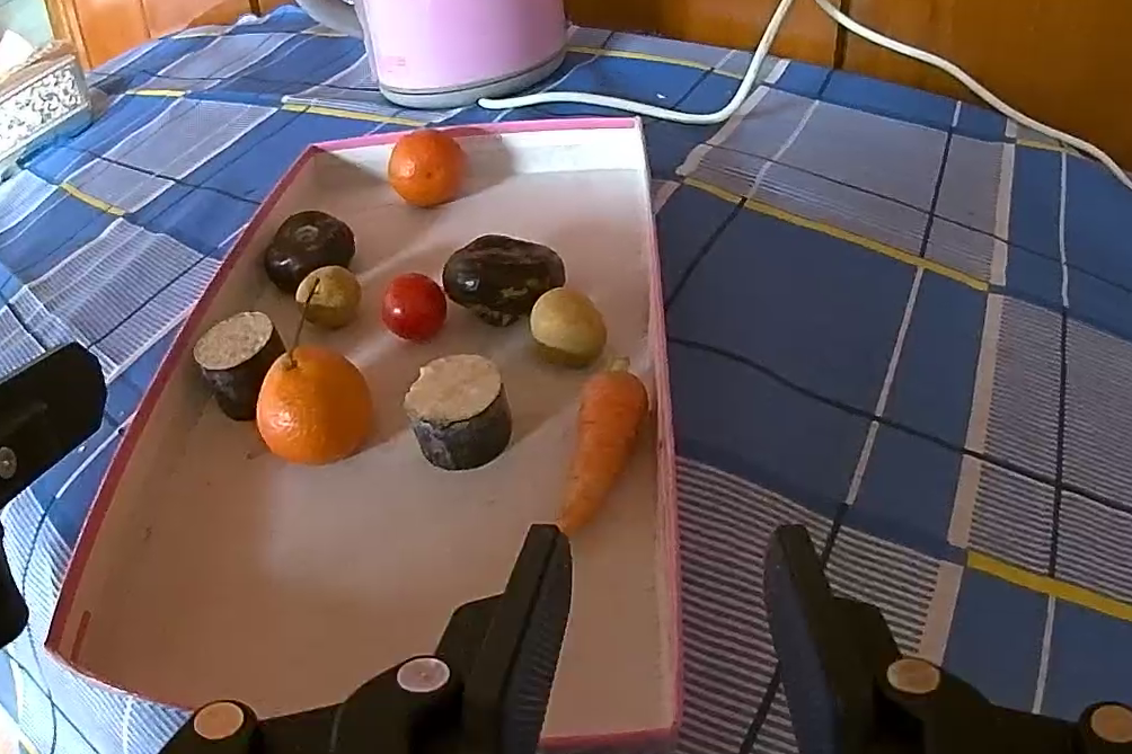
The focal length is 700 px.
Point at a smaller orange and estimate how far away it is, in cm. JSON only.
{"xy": [427, 168], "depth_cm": 31.7}
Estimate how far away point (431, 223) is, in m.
0.327
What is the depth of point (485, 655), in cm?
8.1
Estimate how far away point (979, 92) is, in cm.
41.4
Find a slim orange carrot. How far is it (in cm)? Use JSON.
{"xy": [604, 445], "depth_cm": 21.2}
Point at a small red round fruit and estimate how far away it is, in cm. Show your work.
Position in the image: (412, 305)
Edges: (409, 340), (419, 273)
Apparent size = sqrt((419 - 409)^2 + (340 - 273)^2) = 68 px
Actual size ≈ 2.6 cm
Depth = focal length * actual size / apparent size = 700 * 2.6 / 68 = 26.8 cm
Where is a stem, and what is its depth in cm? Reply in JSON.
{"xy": [299, 327], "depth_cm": 26.5}
